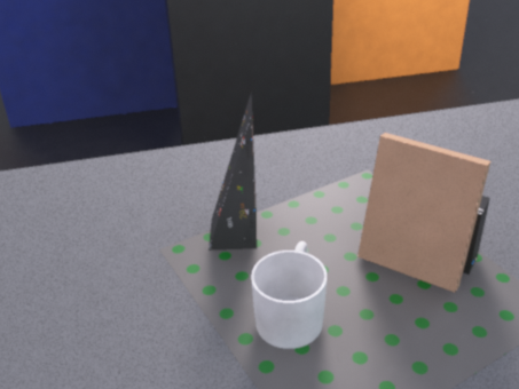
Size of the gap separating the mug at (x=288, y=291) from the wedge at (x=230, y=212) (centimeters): 7.0
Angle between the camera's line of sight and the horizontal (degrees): 36
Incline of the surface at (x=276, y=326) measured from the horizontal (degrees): 88
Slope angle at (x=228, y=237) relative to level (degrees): 90
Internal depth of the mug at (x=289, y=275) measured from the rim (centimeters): 6.4
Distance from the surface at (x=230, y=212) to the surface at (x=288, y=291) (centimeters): 11.8
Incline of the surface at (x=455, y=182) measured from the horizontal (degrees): 75
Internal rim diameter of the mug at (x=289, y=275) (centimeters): 7.2
